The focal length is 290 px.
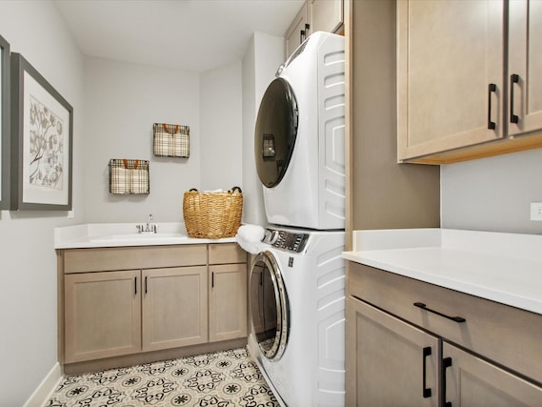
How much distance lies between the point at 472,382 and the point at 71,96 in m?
2.87

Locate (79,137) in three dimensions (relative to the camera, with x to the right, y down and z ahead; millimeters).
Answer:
(-1598, -548, 2465)

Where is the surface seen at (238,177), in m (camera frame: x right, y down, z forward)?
(-0.30, -0.24, 2.73)

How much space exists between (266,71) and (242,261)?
150 centimetres

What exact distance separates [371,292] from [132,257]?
5.34 feet

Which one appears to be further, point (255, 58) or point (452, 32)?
point (255, 58)

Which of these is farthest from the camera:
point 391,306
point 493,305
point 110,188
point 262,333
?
point 110,188

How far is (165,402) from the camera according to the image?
167cm

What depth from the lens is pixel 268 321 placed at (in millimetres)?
1619

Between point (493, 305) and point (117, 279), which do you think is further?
point (117, 279)

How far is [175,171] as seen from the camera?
2.83 meters

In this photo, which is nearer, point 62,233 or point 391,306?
point 391,306

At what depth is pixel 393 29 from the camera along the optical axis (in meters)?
1.45

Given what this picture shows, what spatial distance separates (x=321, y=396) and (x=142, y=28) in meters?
2.65

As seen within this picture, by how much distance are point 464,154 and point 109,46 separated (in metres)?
2.72

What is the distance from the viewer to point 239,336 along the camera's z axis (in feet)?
7.53

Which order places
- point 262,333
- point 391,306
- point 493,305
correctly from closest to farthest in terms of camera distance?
point 493,305
point 391,306
point 262,333

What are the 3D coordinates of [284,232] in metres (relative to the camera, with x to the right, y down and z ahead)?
(0.07, 0.15, 1.57)

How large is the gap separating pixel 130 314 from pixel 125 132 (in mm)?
1604

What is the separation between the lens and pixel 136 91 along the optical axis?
9.01 ft

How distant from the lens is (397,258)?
1.20 metres

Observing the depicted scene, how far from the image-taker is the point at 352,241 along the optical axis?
4.48ft

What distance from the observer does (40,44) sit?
1.71 meters
